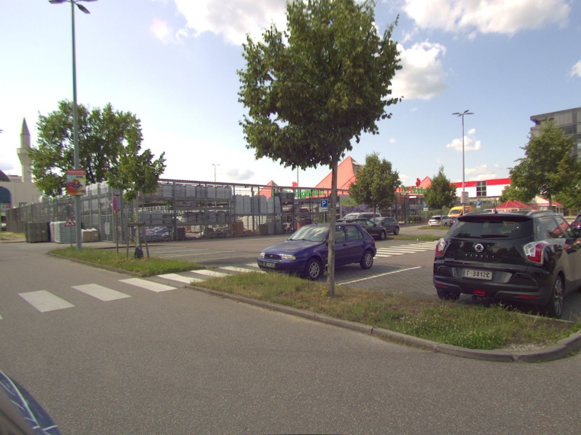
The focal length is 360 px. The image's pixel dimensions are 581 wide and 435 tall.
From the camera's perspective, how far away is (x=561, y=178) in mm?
16447

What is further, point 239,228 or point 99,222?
point 239,228

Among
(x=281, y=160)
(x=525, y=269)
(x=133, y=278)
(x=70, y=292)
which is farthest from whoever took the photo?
(x=133, y=278)

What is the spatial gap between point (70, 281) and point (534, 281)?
10.5 meters

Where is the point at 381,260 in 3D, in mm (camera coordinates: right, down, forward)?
(3316, 1503, 13010)

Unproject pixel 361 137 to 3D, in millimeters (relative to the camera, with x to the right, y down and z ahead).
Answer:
(1304, -1426, 6564)

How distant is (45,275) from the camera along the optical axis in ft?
37.1

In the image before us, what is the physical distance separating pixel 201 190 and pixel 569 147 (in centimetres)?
2475

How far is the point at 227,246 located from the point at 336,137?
1720 centimetres

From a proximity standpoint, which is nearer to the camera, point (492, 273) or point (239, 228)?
point (492, 273)

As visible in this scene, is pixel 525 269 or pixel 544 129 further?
pixel 544 129

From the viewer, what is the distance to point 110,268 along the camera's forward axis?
1190 cm

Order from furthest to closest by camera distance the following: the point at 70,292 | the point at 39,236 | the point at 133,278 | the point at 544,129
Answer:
the point at 39,236 > the point at 544,129 > the point at 133,278 > the point at 70,292

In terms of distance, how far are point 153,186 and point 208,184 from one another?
18.7 meters

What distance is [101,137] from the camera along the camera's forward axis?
2638 inches

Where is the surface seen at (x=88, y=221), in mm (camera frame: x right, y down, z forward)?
(-17266, 329, 31916)

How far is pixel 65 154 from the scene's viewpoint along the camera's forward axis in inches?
2420

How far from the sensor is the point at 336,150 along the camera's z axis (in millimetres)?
6478

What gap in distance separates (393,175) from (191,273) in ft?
60.4

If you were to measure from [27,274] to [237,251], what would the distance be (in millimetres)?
8633

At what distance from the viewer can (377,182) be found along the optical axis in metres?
24.0

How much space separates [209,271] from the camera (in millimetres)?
11092

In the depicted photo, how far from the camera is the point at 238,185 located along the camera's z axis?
108 feet
